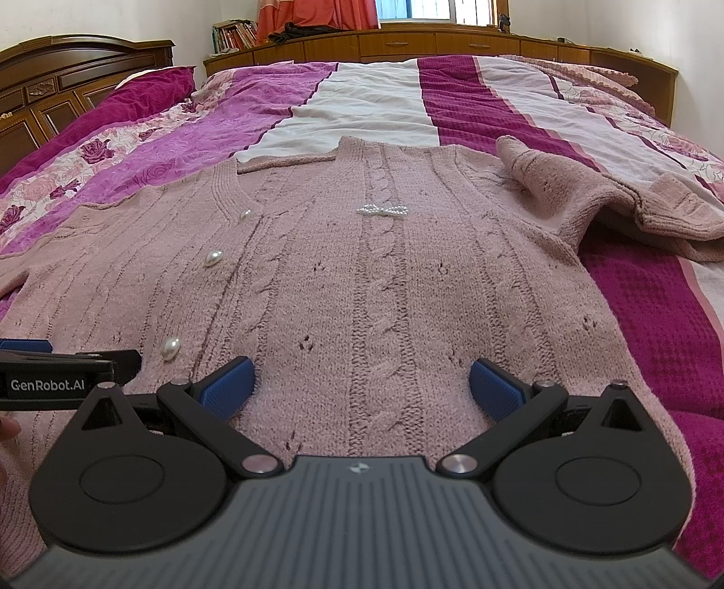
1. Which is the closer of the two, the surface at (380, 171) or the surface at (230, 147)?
surface at (380, 171)
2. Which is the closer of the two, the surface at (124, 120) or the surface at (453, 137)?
surface at (453, 137)
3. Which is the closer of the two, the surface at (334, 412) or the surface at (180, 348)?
surface at (334, 412)
